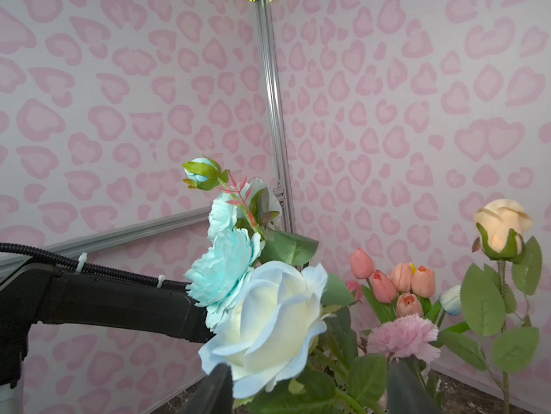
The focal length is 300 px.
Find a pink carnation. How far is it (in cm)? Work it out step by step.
Pixel: (402, 337)
Edges: (372, 330), (434, 340)
Span in the image = sqrt((434 - 372)^2 + (340 - 330)^2) = 63 px
Actual span ≈ 6.1 cm
Distance from the camera = focal length * actual span / span in the image = 300 * 6.1 / 63 = 29.0 cm
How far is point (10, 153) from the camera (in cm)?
56.1
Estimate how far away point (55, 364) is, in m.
0.627
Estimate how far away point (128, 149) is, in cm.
69.7
